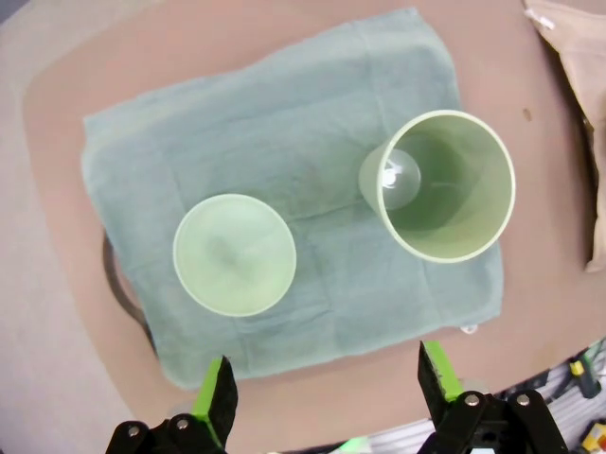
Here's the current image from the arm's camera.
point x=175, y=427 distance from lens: 0.092 meters
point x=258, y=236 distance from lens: 0.323 meters
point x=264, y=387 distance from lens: 0.399 meters
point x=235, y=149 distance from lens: 0.337 meters
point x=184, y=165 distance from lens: 0.337 meters
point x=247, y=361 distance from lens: 0.369 meters
